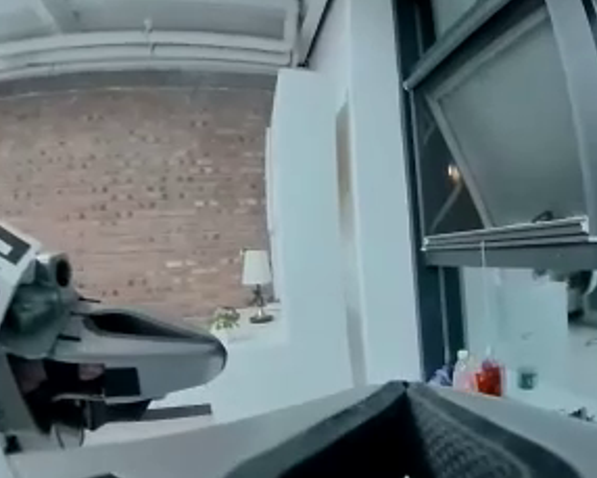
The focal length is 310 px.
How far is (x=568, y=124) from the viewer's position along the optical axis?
696 millimetres

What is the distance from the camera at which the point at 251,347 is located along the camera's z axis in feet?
4.141

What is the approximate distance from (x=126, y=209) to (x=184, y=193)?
1.399 feet

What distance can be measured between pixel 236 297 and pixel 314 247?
1202 mm

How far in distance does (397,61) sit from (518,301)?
1.265m

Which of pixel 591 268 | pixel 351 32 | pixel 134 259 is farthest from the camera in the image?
pixel 134 259

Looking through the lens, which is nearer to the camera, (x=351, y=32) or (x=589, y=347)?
(x=589, y=347)

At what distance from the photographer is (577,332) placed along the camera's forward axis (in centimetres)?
73.5

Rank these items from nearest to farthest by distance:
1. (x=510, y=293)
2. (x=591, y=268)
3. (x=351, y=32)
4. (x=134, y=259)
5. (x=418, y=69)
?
(x=591, y=268), (x=510, y=293), (x=418, y=69), (x=351, y=32), (x=134, y=259)

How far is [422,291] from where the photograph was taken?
1324 millimetres

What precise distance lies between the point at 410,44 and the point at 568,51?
40.62 inches

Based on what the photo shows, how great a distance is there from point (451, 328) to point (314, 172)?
94.8 cm

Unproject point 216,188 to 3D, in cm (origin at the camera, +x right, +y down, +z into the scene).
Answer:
(-59.6, -35.1, 235.6)

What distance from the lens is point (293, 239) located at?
1.308 metres

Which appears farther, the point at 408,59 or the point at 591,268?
the point at 408,59

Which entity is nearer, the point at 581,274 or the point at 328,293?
the point at 581,274

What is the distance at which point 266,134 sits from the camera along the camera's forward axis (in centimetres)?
242.0

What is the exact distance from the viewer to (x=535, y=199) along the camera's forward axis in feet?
3.003

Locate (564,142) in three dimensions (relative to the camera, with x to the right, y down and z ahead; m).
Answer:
(0.811, -0.313, 0.731)

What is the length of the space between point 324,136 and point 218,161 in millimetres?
1240

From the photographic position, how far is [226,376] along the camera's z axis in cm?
124.2

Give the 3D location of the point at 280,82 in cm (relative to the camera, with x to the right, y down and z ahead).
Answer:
(-10.5, -67.1, 133.6)

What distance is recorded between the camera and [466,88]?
3.651 ft
